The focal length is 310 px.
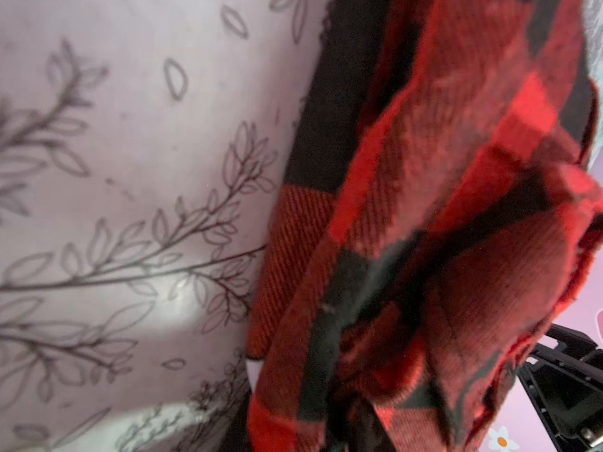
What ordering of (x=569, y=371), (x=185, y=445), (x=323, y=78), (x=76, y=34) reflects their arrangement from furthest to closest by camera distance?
(x=569, y=371) > (x=185, y=445) > (x=323, y=78) > (x=76, y=34)

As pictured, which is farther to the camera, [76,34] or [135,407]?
[135,407]

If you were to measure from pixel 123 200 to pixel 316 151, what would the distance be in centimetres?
3.6

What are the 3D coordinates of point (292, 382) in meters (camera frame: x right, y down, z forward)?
(-0.002, 0.031, 0.068)

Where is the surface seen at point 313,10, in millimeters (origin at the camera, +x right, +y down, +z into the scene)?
(2, -37, 56)

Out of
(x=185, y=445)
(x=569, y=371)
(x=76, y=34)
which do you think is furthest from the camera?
(x=569, y=371)

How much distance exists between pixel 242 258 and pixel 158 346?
0.023 meters

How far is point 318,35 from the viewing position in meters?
0.059

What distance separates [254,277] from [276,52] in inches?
1.79

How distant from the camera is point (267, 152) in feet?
0.206

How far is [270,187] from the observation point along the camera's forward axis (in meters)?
0.067

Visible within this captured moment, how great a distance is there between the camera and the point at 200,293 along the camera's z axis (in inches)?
2.60

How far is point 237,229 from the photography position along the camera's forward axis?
0.216 feet

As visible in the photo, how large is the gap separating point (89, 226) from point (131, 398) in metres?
0.038

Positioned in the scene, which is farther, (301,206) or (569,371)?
(569,371)

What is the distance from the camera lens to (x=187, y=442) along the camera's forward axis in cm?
8.4

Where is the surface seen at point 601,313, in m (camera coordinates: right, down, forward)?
(0.560, 0.151, 0.571)

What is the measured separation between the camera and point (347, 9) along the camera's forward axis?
0.190 feet

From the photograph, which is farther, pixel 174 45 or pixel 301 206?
pixel 301 206

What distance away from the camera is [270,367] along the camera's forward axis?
7.0 centimetres

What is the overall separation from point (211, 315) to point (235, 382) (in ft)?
0.087

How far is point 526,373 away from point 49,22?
1.120 feet

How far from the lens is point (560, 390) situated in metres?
0.246
